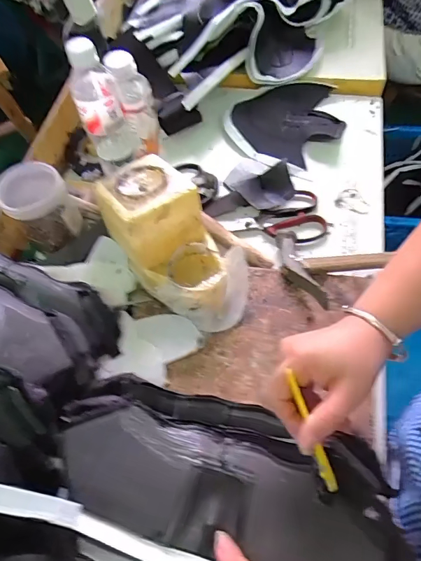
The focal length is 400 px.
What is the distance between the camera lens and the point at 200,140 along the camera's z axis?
2.280 ft

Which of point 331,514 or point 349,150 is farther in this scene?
point 349,150

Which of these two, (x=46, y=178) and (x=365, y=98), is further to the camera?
(x=365, y=98)

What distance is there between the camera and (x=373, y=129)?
2.332ft

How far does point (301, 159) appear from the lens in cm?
66.5

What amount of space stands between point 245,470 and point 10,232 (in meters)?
0.459

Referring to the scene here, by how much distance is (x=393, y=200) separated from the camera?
1.075 m

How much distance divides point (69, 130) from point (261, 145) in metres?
0.325

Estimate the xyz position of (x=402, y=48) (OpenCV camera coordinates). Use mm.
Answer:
(496, -599, 1029)

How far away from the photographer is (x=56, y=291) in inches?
19.57

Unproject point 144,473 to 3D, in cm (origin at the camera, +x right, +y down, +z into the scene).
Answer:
(-5.9, 17.3, 35.8)

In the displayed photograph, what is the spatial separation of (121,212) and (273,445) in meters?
0.300

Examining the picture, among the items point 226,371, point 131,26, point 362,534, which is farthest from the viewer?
point 131,26

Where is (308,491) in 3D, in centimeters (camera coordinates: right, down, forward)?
(8.6, 18.5, 34.8)

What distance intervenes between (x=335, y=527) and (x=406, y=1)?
1.184m

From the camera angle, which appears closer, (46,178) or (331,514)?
(331,514)

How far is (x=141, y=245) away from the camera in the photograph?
47.7 cm

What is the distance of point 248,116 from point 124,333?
460 mm

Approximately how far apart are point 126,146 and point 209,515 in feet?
1.666

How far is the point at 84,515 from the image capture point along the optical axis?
0.342 meters

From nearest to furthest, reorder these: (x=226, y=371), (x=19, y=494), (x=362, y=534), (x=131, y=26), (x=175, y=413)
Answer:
(x=19, y=494) < (x=362, y=534) < (x=175, y=413) < (x=226, y=371) < (x=131, y=26)

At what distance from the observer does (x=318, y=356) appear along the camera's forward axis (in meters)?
0.310

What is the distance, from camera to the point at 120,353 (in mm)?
492
